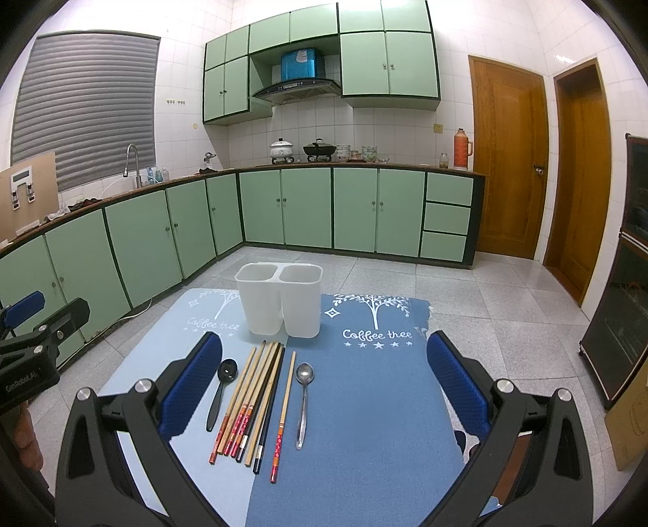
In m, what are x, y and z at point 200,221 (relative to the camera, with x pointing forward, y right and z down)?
(1.796, -1.001, -0.351)

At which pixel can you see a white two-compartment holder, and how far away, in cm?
[280,299], 43.3 cm

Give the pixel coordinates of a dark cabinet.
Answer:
[624,316]

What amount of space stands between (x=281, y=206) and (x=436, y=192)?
1.314 meters

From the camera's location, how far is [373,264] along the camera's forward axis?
197.1 cm

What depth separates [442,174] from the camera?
5.260 ft

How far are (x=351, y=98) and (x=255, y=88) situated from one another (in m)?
1.016

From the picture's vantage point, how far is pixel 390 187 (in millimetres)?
1780

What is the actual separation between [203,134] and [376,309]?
2694mm

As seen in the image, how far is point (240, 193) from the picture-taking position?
2.236 m

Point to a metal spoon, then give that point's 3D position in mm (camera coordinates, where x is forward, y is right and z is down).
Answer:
[303,399], at (324, -32, 196)

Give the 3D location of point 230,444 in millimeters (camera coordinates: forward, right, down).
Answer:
(244, -123, 232)

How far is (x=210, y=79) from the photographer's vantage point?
1.902 m

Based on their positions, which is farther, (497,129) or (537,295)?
(497,129)

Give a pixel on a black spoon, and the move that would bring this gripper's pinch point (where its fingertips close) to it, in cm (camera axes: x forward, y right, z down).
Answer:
[224,380], offset (21.5, -16.2, 14.7)

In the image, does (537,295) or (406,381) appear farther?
(537,295)

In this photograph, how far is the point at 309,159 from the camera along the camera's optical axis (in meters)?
2.175

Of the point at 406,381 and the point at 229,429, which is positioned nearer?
the point at 229,429

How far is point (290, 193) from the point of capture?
2.076m

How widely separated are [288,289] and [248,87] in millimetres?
2372

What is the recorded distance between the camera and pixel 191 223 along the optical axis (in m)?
1.702
